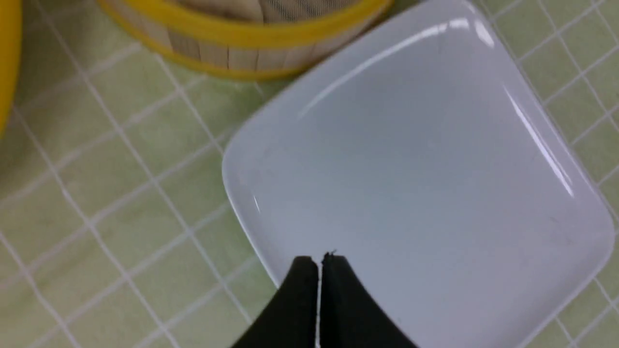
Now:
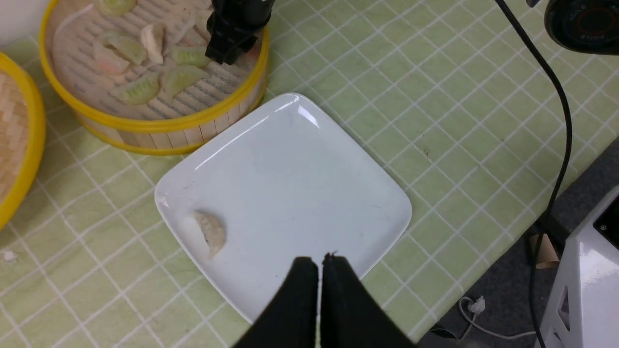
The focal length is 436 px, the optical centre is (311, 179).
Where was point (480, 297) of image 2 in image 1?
hidden
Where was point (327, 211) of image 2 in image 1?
[479, 220]
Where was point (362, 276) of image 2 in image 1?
[527, 334]
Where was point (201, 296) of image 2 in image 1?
hidden
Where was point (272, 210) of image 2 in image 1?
[399, 208]
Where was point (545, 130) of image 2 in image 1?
out of view
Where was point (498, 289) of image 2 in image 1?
hidden
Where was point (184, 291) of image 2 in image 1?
hidden
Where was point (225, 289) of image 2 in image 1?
hidden
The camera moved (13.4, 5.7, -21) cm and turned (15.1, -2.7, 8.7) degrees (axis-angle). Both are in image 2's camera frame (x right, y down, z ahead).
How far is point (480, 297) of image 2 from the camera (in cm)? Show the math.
In image 1: hidden, so can't triangulate
Estimated depth ≈ 127.3 cm
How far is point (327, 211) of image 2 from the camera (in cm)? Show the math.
In image 1: (479, 220)
Lens distortion: small
With the camera's turn undone = (479, 220) rotated by (-15.1, 2.7, -8.7) degrees = (527, 313)
Disparity in x = 527 − 327 = 200 px
Pixels from centre = 527 − 311 = 216 px
Depth = (focal length × move right − pixels from centre × move ahead) ÷ disparity = (436 × 13.4 − 216 × (-21)) ÷ 200 = (5842.4 − (-4536)) ÷ 200 = 10378.4 ÷ 200 = 51.9 cm
